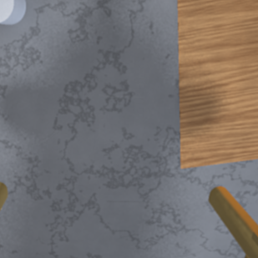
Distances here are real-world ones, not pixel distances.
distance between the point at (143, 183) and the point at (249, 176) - 106 millimetres
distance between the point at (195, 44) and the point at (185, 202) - 158 millimetres
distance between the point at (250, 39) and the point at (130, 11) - 100 millimetres
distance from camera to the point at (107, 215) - 265 millimetres
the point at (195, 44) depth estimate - 212 millimetres
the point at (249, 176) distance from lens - 267 millimetres
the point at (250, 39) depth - 217 millimetres
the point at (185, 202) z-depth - 270 millimetres
